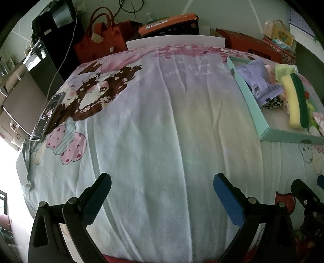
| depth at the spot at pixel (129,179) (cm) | 13.6 |
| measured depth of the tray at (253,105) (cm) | 14.8 |
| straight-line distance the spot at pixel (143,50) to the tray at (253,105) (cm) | 39.5 |
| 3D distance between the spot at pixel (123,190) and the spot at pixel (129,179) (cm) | 1.5 |
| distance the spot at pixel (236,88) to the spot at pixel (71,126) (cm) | 33.3 |
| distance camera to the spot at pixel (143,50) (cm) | 35.8 |
